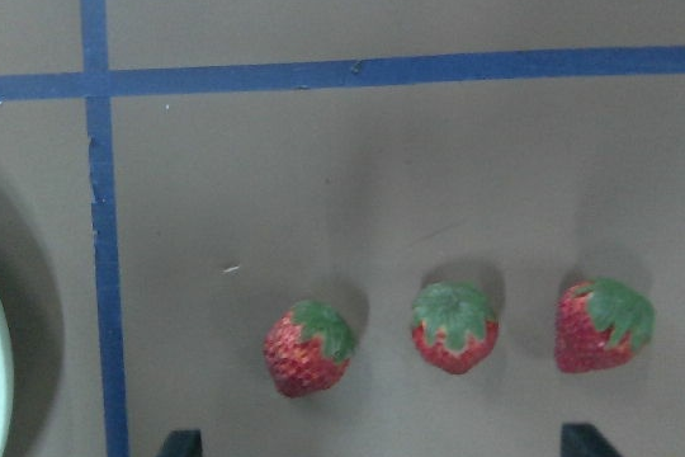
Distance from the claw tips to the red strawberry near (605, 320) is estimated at 9.0 cm.
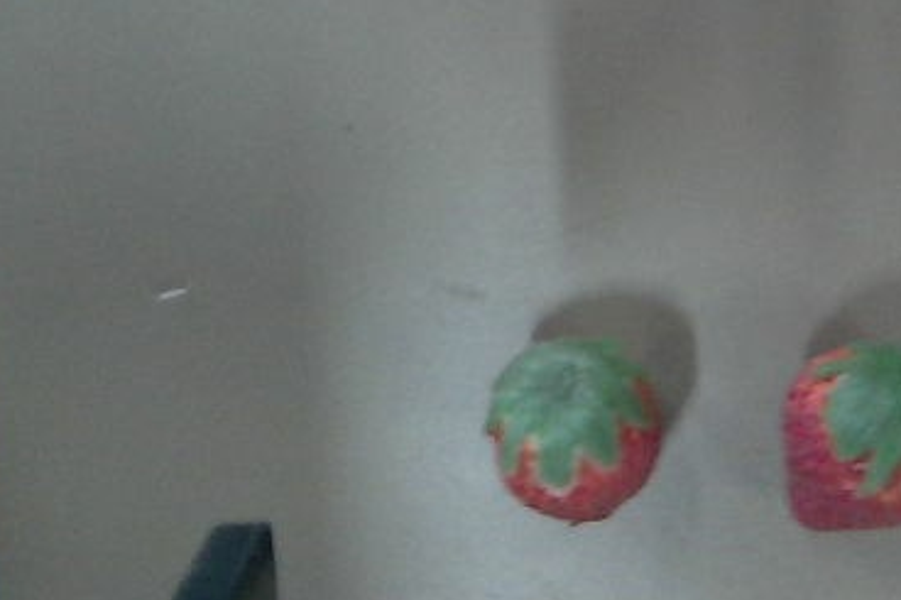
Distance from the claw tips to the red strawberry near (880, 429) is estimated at 5.2 cm.
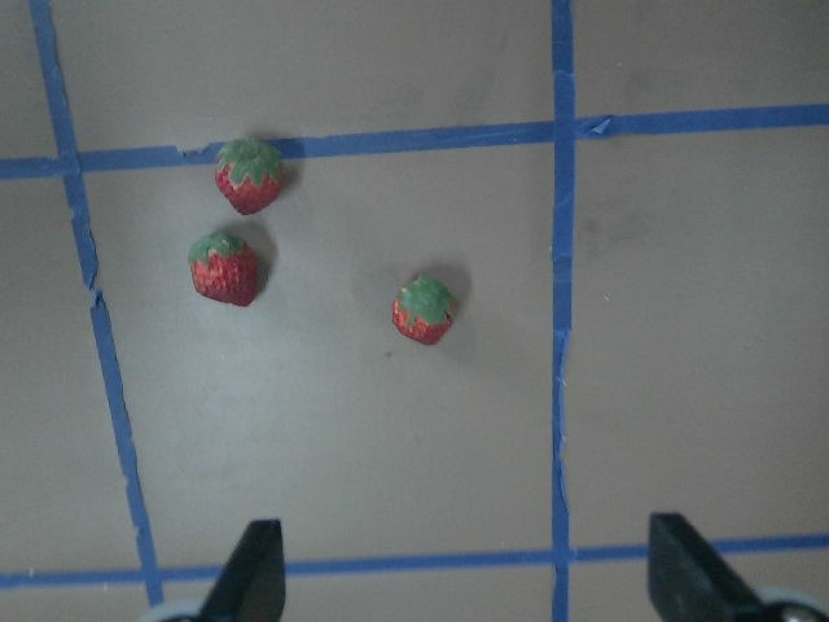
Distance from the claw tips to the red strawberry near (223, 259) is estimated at 18.0 cm.
